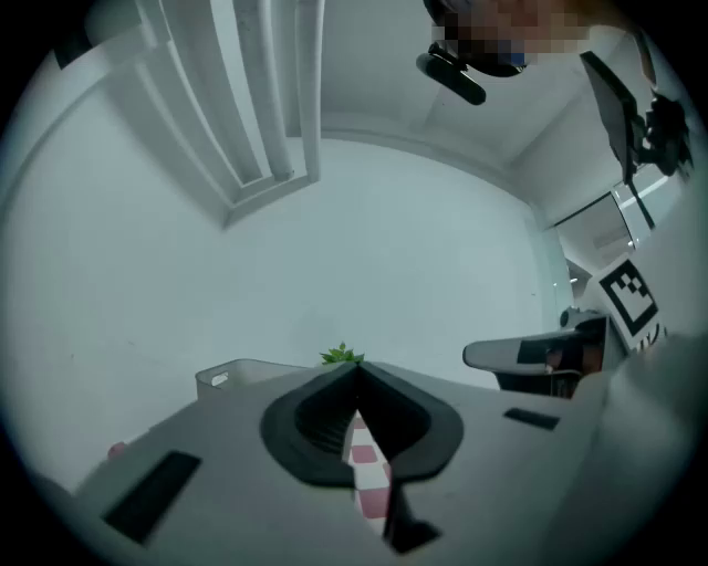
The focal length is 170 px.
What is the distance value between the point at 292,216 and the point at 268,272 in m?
0.35

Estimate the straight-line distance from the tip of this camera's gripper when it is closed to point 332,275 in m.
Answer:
0.73

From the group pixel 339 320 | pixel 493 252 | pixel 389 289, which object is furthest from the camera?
pixel 493 252

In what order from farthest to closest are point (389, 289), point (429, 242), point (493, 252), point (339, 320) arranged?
point (493, 252), point (429, 242), point (389, 289), point (339, 320)

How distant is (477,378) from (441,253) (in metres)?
0.83

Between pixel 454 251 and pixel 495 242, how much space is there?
20.34 inches

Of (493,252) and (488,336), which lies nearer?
(488,336)

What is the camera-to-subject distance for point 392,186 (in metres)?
1.04

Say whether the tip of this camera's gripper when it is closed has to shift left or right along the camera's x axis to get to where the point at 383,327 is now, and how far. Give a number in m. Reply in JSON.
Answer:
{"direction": "right", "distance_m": 0.134}

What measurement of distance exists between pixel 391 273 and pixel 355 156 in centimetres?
93.2

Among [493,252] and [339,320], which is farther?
[493,252]

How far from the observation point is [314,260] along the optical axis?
2.731 ft

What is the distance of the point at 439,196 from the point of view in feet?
3.62

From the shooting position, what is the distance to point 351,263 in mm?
860

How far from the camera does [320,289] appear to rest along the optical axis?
2.636 feet

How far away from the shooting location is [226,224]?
79.5cm

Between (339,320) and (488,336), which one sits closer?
(339,320)

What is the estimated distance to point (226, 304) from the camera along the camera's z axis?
705 millimetres

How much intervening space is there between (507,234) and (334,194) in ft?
5.00

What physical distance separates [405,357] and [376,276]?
1.457 ft

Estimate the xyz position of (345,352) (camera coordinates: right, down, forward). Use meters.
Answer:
(-0.040, 0.300, 0.690)

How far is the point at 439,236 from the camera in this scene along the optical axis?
39.57 inches

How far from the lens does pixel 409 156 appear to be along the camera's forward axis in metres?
1.18

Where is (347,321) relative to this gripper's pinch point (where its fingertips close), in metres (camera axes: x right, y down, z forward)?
(-0.042, 0.131, 0.679)

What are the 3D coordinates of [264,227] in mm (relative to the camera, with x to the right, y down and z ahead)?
(-495, -308, 830)

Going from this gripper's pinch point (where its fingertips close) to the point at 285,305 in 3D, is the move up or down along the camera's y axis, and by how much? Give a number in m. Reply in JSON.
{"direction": "down", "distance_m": 0.055}

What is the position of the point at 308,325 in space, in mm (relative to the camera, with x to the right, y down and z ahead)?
(-219, 200, 753)
